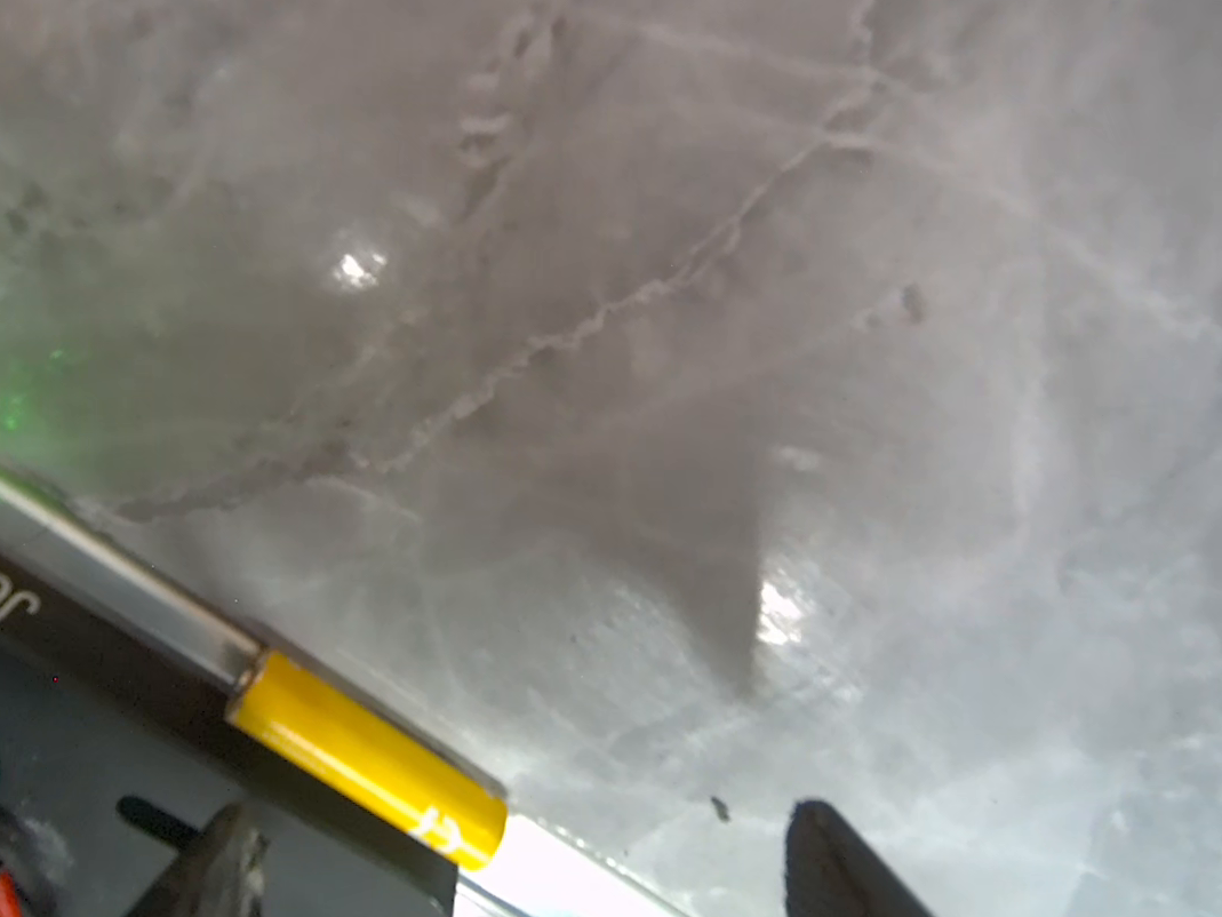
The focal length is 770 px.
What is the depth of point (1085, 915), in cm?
12.3
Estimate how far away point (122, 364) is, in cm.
9.1
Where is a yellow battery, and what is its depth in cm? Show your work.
Position in the image: (292, 712)
Opposite edges: (242, 679), (499, 844)
Span in the image = √((499 - 242)² + (844 - 679)²) = 305 px
Real span ≈ 4.4 cm
Distance = focal length × real span / span in the image = 770 × 4.4 / 305 = 11.1 cm
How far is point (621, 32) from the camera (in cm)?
7.5
